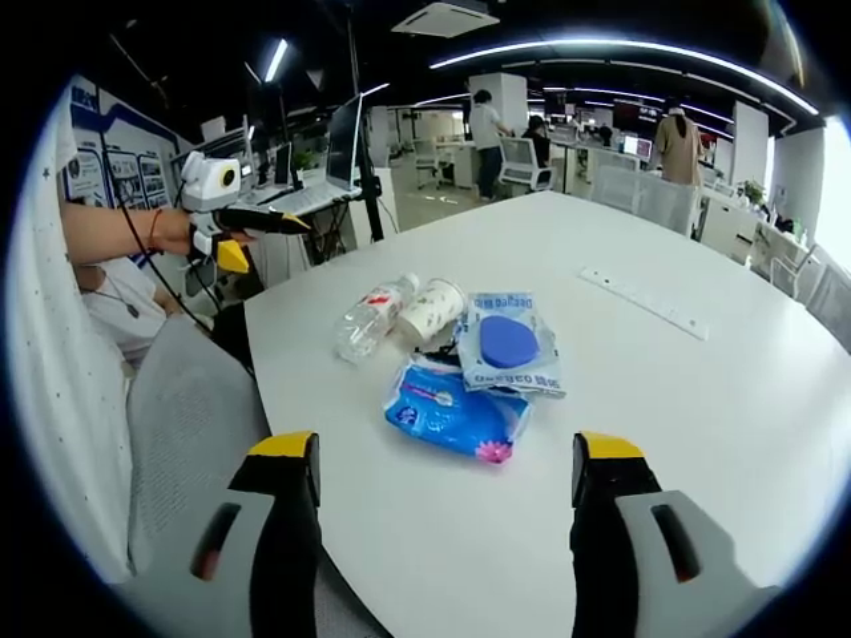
Q: Not the length, the width: how wide is the bottle located at 370,319? Use centimeters. Digits only.
A: 5.6
Q: Out of the blue tissue pack located at 432,408 and the white power strip located at 660,311, which is closer in?
A: blue tissue pack
